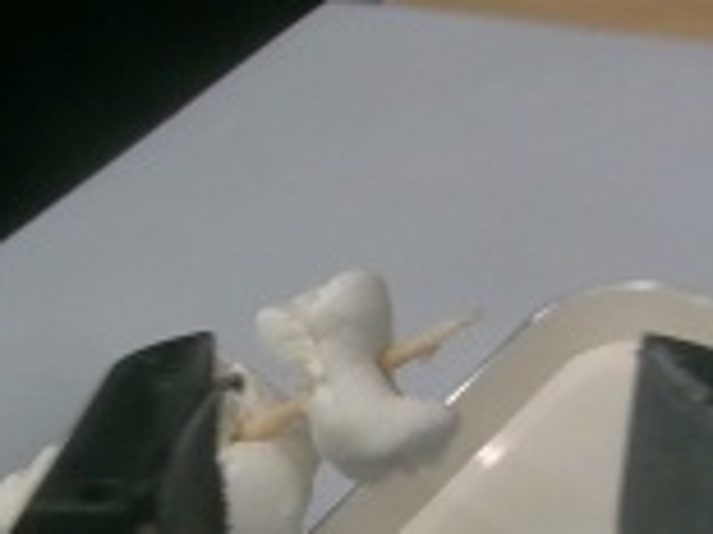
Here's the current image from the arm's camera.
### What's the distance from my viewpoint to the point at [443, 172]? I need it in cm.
~41.4 centimeters

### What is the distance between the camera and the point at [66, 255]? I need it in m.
~0.481 meters

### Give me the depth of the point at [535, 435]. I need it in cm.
~28.4 centimeters

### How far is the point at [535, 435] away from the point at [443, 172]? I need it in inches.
~6.2 inches

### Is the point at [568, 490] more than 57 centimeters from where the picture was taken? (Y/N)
N

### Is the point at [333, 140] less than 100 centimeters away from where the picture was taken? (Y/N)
Y

